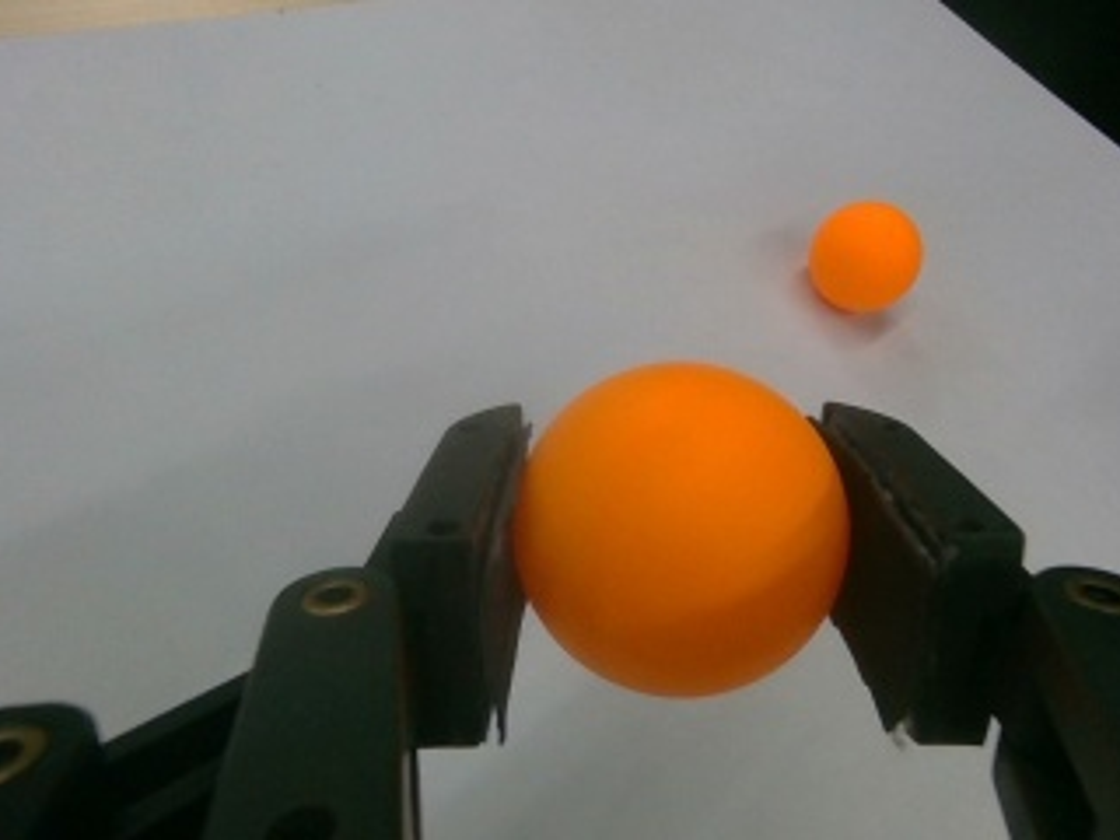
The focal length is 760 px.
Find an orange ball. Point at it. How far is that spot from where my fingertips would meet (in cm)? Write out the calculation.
Where the fingertips would meet: pixel (663, 470), depth ≈ 11.4 cm
Orange ball: pixel (684, 523), depth ≈ 6.8 cm
Forward = object depth - fingertip depth = 6.8 - 11.4 = -4.6 cm
Right of the fingertips ≈ -0.2 cm
Down from the fingertips ≈ 0.2 cm
Distance = √(forward² + right² + down²) = √((-4.6)² + (-0.2)² + 0.2²) = 4.6 cm
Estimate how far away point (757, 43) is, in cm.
38.8
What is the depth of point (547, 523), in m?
0.08
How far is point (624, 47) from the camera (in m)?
0.35
